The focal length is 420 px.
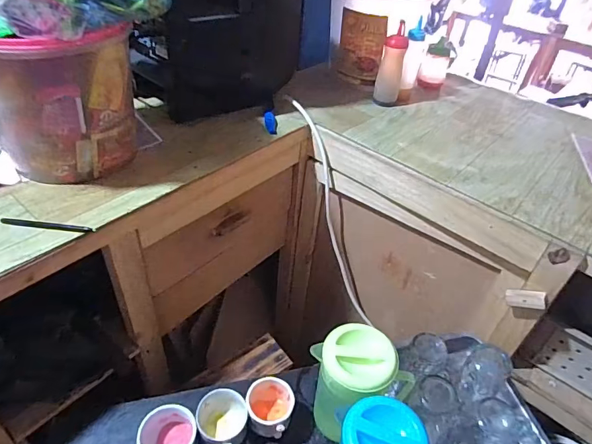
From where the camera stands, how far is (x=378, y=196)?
0.914 meters

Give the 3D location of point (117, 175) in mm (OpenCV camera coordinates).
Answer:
(-323, -85, 761)

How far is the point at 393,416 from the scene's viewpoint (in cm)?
54.4

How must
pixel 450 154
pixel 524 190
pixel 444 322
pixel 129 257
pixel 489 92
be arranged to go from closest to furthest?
pixel 129 257 → pixel 524 190 → pixel 450 154 → pixel 444 322 → pixel 489 92

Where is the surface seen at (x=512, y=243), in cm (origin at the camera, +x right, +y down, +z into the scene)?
(38.9, 3.9, 75.1)

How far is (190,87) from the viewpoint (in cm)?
85.5

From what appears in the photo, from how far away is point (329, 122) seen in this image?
947 mm

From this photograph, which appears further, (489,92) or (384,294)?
(489,92)

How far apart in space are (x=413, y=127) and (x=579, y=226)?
395mm

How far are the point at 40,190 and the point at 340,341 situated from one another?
54.2 cm

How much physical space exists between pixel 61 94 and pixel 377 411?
63.0cm

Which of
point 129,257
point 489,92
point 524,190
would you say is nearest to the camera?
point 129,257

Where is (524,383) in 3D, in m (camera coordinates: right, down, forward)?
(0.480, 0.339, 0.878)

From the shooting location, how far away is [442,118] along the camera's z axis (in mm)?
1025

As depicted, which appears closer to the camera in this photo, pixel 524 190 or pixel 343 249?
pixel 524 190

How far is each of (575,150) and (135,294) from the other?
974 millimetres

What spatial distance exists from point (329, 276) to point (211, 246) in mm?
378

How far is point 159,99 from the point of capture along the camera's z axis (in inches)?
37.87

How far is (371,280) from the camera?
1053mm

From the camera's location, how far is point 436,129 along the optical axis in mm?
974

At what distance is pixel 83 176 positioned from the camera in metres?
0.715

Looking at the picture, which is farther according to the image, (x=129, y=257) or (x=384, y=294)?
(x=384, y=294)

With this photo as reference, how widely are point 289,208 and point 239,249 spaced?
169mm
